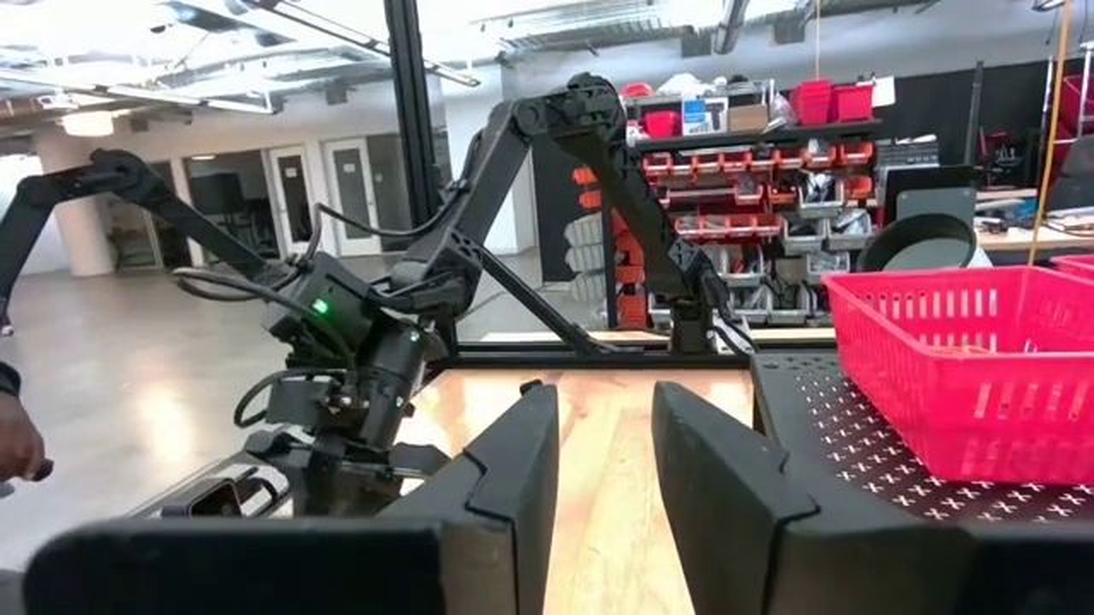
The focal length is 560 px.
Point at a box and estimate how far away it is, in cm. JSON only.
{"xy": [701, 110], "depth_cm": 220.9}
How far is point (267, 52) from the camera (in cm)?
475.3
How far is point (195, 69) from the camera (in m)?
4.807
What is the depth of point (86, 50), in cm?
457.9
